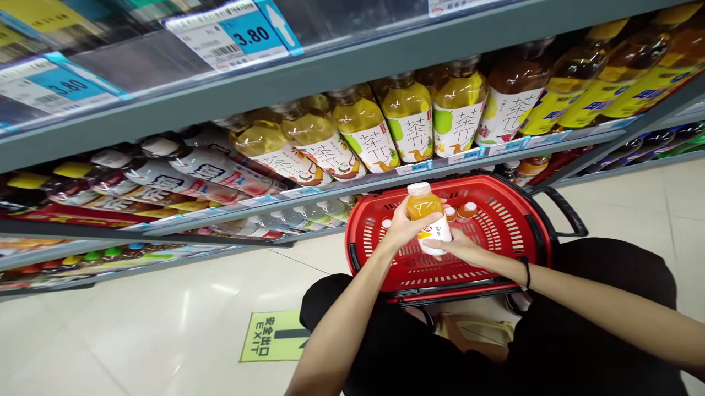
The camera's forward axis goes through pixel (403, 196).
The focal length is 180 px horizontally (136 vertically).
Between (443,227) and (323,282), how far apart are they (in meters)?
0.300

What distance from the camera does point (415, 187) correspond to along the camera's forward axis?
307mm

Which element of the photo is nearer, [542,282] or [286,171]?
[542,282]

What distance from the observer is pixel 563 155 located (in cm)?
51.2

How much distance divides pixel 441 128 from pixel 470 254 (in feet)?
0.945

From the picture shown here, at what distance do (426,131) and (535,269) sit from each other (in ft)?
1.139

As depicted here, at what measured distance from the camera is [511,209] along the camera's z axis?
48.5 centimetres

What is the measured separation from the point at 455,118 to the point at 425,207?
0.629 ft

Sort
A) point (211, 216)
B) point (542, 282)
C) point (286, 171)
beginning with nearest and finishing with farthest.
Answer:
1. point (542, 282)
2. point (286, 171)
3. point (211, 216)

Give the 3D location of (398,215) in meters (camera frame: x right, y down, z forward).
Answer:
(-0.009, 0.046, 0.319)

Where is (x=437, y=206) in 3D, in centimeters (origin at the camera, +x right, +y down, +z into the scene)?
(5.9, 2.3, 30.9)

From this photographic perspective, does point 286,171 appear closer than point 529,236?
Yes

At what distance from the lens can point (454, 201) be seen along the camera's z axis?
609mm

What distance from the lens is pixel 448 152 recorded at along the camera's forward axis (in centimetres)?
35.0

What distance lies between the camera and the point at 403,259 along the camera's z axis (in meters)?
0.714

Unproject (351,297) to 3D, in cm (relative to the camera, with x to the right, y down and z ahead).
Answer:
(-8.2, 20.8, 27.3)

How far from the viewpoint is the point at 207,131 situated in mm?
302

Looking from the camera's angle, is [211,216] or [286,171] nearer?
[286,171]

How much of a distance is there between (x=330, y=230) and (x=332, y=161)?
0.564 m

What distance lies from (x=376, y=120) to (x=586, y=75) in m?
0.305

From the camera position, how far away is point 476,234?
28.75 inches

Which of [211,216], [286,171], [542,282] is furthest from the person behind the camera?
[211,216]

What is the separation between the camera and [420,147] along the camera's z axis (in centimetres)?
33.2
